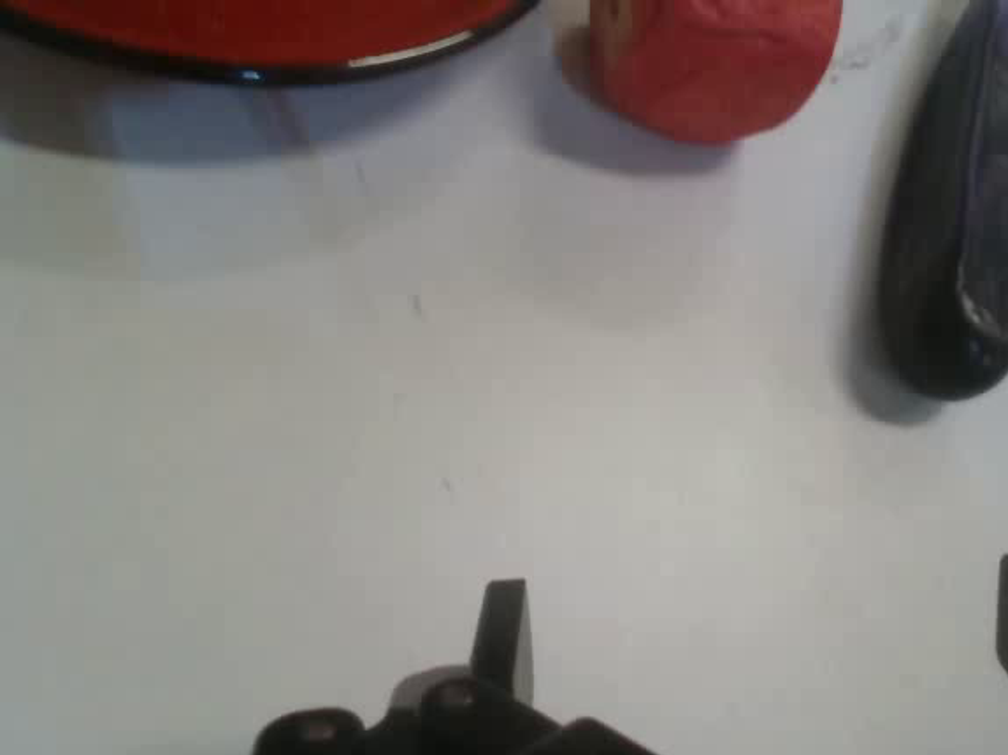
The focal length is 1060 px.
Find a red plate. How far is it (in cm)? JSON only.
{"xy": [266, 34], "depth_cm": 25.7}
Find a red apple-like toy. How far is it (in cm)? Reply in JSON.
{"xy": [713, 62], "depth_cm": 29.1}
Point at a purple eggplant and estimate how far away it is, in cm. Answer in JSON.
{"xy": [963, 227], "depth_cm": 32.2}
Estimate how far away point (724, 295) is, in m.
0.327
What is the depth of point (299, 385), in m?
0.269
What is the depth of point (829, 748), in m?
0.295
